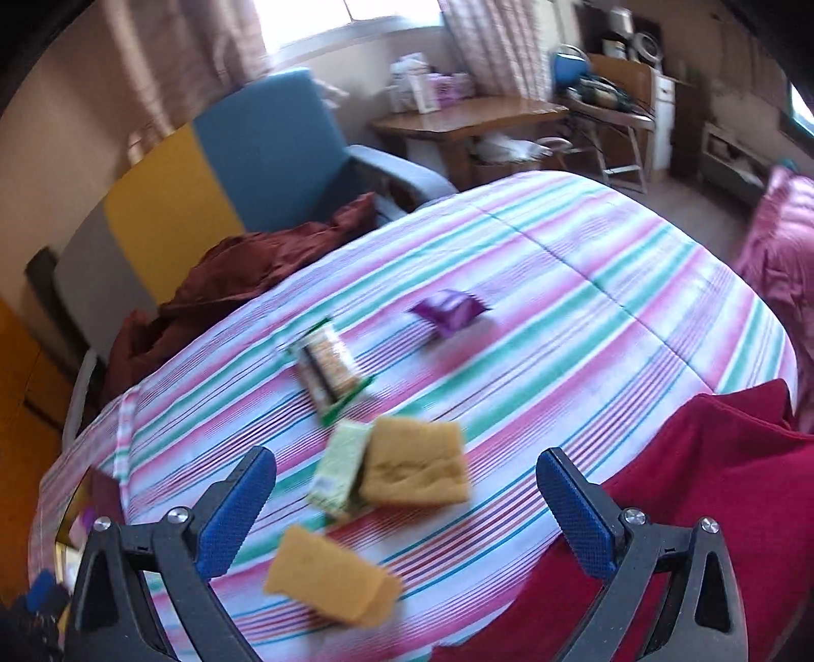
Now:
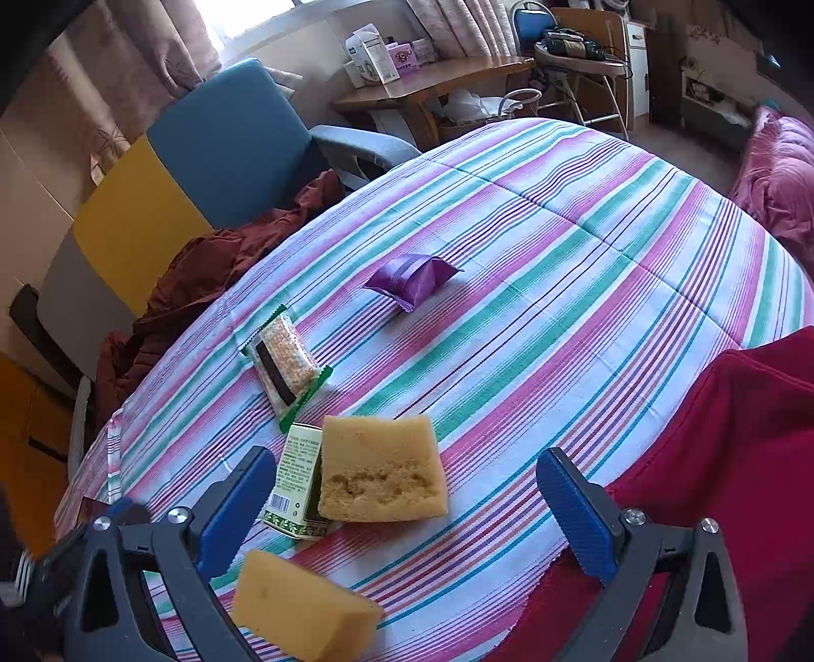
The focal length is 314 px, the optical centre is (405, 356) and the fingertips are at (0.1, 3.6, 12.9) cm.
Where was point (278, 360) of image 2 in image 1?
[323, 364]
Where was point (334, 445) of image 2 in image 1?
[381, 438]
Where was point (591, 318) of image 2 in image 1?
[592, 359]
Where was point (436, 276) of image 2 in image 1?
[471, 311]
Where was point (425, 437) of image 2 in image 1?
[455, 438]
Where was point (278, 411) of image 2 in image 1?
[320, 407]
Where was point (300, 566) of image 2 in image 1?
[333, 543]
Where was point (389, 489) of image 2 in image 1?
[425, 477]
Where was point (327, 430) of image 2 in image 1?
[377, 425]
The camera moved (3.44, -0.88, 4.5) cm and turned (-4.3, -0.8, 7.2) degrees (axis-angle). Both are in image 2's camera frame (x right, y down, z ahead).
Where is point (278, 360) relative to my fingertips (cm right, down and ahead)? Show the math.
Match in image 1: (323, 364)
Lens distortion: too large to triangulate
Depth ≈ 24.7 cm
Right of the camera ≈ -10.6 cm
Down from the camera ≈ 0.4 cm
From the fingertips = (right, down, depth) − fingertips = (-10.6, 0.4, 24.7) − (0.1, 3.6, 12.9) = (-10.7, -3.2, 11.8) cm
Is that point where the fingertips would close? no
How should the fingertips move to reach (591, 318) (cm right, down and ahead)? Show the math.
Match in image 1: (592, 359)
Lens distortion: too large to triangulate
Depth ≈ 19.3 cm
Right of the camera ≈ 13.2 cm
Down from the camera ≈ -2.7 cm
From the fingertips = (right, down, depth) − fingertips = (13.2, -2.7, 19.3) − (0.1, 3.6, 12.9) = (13.1, -6.3, 6.4) cm
Is that point where the fingertips would close? no
